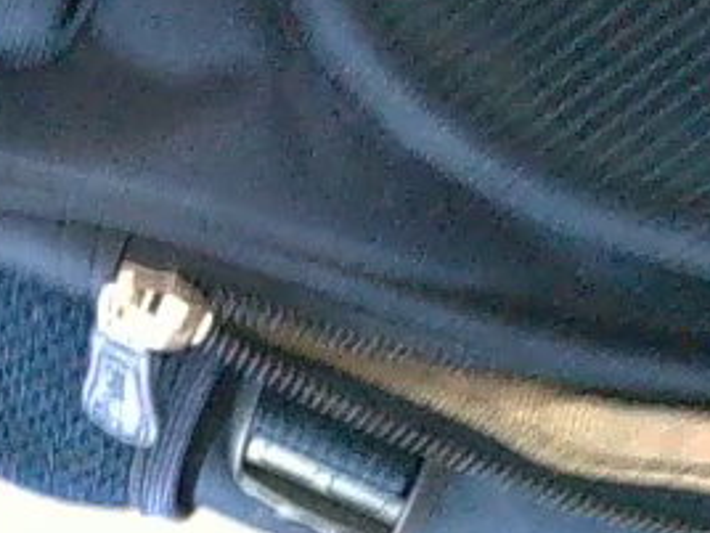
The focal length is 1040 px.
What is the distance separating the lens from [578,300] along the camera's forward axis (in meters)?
0.132

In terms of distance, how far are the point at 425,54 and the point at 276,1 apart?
0.067 feet

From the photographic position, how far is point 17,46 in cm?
12.2

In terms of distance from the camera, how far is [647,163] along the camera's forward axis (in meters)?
0.108

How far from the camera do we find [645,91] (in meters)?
0.108

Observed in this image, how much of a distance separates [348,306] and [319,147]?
23mm

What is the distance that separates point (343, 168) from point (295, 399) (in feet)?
0.155

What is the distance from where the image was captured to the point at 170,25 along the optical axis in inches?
4.76

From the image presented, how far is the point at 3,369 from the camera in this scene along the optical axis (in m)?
0.167

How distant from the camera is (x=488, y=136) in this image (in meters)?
0.108

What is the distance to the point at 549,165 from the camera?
0.355 feet

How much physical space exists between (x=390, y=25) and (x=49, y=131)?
0.150ft

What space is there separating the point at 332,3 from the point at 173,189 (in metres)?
0.031

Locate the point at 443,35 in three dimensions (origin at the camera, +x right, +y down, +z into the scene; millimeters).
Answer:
(9, -23, 107)

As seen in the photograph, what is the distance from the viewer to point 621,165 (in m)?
0.108

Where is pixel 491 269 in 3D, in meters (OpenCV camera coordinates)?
(0.016, 0.000, 0.130)

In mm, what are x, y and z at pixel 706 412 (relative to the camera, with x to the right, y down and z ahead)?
(46, 19, 145)

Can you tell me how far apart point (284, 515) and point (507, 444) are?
43mm
